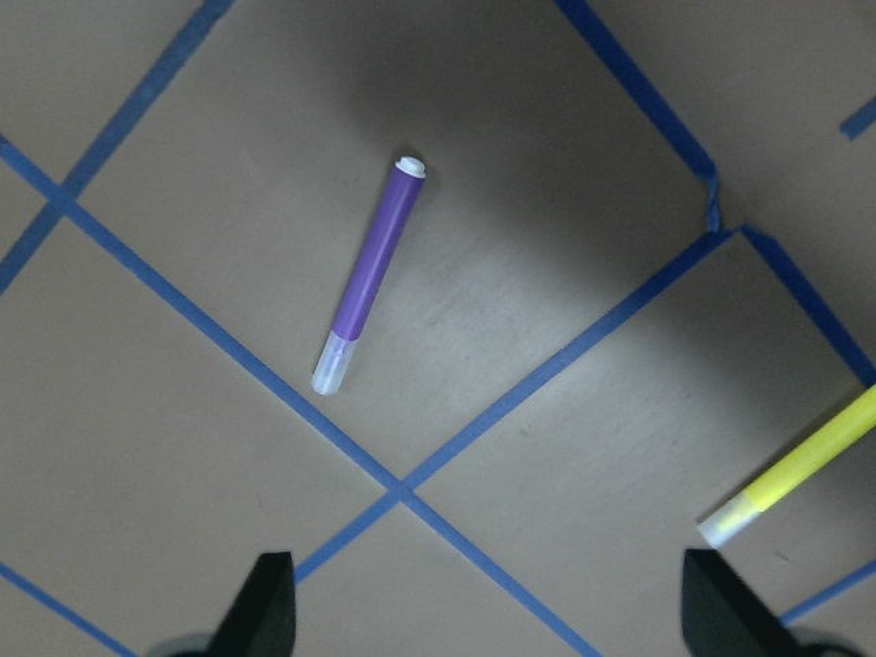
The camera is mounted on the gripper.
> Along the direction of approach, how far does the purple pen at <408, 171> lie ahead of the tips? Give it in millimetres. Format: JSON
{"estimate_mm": 149}
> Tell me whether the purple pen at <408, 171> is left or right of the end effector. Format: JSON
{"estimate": "left"}
